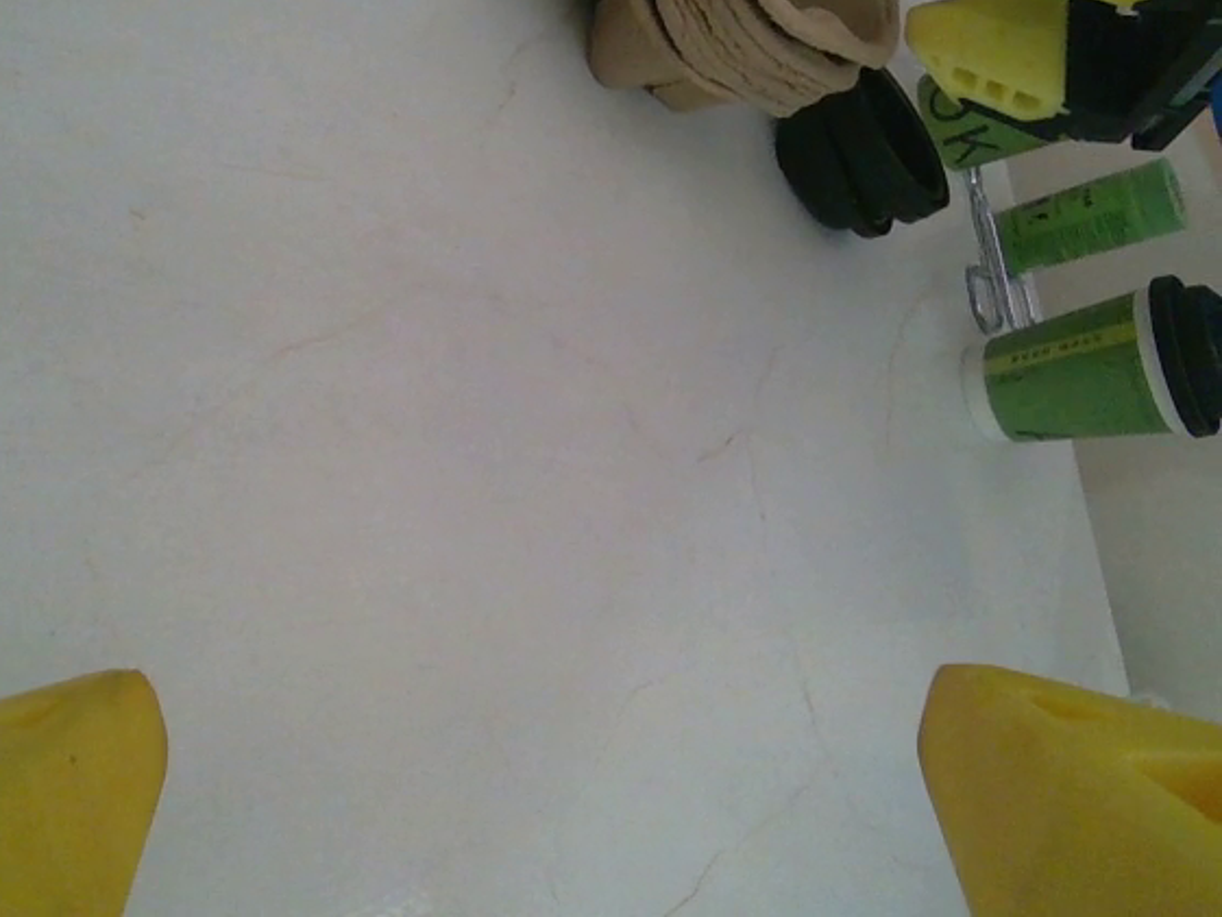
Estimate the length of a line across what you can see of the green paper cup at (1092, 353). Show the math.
Physical size ≈ 7.2 cm
Opposite edges: (1091, 305), (1094, 434)
Size in pixels = sqrt((1094 - 1091)^2 + (434 - 305)^2) = 129 px
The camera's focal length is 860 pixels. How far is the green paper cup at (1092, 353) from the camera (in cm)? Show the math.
Distance = focal length * physical size / size in pixels = 860 * 7.2 / 129 = 48.0 cm
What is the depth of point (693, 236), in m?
0.350
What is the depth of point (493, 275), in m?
0.268
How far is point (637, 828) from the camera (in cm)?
26.0
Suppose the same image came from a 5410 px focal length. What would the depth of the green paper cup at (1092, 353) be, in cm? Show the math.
Distance = focal length * physical size / size in pixels = 5410 * 7.2 / 129 = 302.0 cm
